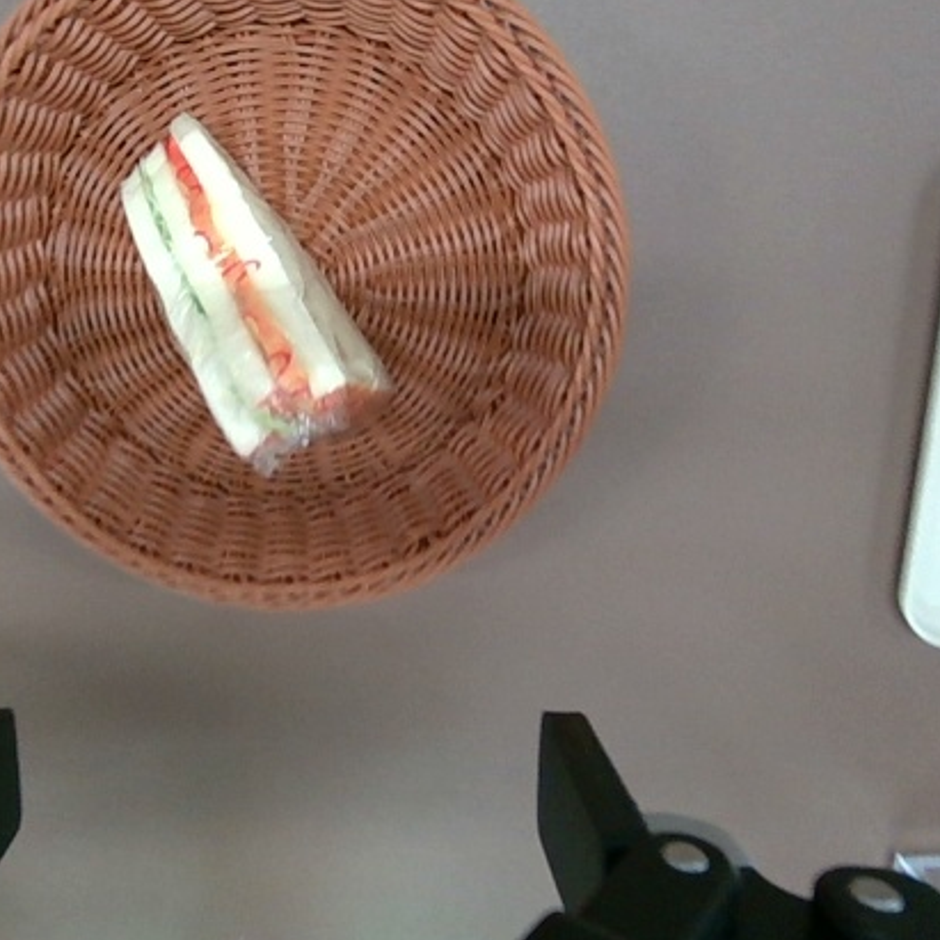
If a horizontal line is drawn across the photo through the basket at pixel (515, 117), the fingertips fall below it.
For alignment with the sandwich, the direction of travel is left.
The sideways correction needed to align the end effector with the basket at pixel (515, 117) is 8.1 centimetres to the right.
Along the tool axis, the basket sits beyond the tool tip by 22.7 centimetres.
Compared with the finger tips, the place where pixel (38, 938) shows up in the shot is lower.
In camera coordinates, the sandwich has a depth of 32.5 centimetres.
